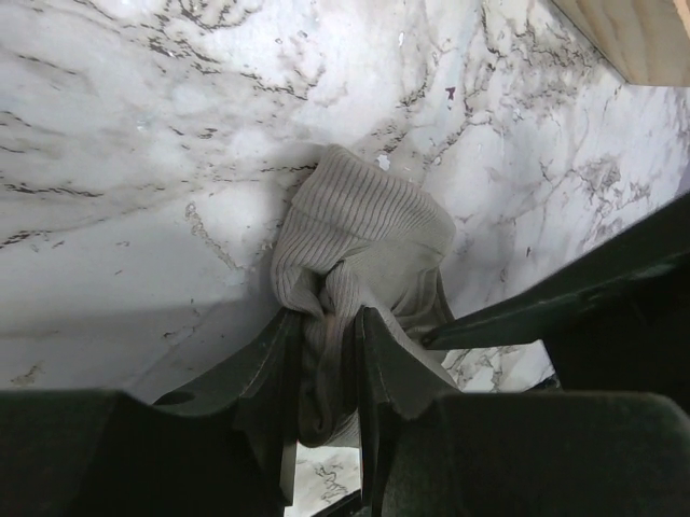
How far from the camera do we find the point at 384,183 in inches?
5.42

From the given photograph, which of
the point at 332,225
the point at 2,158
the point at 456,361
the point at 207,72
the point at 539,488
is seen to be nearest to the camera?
the point at 539,488

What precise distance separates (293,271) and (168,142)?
54 mm

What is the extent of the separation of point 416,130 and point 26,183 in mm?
131

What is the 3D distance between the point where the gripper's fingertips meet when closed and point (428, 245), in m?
0.050

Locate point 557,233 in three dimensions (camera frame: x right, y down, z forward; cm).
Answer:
(15.9, -2.3, 31.9)

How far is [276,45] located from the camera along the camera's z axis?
0.386 feet

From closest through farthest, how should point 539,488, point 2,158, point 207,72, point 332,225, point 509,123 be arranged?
point 539,488, point 2,158, point 207,72, point 332,225, point 509,123

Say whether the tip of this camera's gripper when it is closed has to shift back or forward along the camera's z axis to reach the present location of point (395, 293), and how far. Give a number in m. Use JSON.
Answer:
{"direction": "forward", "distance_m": 0.024}

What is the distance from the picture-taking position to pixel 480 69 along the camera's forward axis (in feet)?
0.609

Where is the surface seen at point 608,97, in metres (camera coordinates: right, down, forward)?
(0.186, -0.119, 0.300)

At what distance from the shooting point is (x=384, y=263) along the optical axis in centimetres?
16.0

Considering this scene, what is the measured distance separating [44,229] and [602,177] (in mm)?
382

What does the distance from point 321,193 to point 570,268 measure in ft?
0.339

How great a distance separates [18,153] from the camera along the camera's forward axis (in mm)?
87

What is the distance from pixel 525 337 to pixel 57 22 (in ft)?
0.644

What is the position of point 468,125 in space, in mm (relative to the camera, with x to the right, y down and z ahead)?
(55, -63, 193)

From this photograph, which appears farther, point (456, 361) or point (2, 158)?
point (456, 361)

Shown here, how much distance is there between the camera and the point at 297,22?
119 millimetres

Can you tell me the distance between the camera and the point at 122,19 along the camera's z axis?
9.2cm

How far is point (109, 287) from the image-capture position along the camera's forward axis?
108 millimetres

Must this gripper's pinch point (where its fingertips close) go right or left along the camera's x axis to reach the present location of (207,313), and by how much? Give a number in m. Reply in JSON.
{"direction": "left", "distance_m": 0.037}

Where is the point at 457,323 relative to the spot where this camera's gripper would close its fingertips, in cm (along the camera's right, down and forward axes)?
(5.0, 0.5, 2.0)

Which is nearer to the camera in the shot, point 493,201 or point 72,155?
point 72,155

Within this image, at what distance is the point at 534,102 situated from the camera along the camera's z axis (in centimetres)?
22.8

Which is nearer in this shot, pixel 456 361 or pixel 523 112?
pixel 523 112
